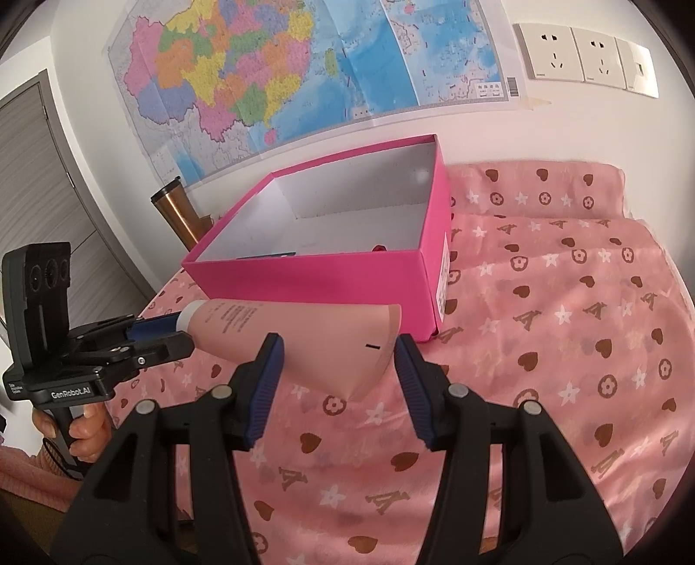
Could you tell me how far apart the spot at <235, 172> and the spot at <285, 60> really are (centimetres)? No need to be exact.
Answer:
Somewhere around 28 centimetres.
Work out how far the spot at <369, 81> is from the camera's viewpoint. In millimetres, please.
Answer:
Estimated at 313 millimetres.
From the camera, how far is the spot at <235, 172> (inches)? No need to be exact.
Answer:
Around 21 inches.
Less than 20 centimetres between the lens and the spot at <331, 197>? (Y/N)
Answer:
N.
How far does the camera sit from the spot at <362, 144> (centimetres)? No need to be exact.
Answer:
That's 40 centimetres.
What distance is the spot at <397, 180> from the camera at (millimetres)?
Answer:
It's roughly 371 millimetres from the lens.
